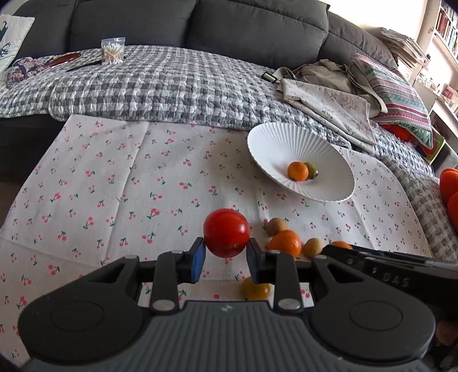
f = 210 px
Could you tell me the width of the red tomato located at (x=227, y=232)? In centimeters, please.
About 3 centimeters across.
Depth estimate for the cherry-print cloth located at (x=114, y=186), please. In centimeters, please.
Around 28 centimeters.
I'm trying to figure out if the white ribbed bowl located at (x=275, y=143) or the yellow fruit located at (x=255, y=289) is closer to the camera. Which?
The yellow fruit is the nearer one.
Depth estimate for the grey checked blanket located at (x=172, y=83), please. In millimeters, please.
Somewhere near 405 millimeters.
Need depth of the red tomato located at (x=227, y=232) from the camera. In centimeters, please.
Depth: 14 centimeters.
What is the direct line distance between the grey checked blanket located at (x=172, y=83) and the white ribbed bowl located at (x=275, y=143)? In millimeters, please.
252 millimeters or so.
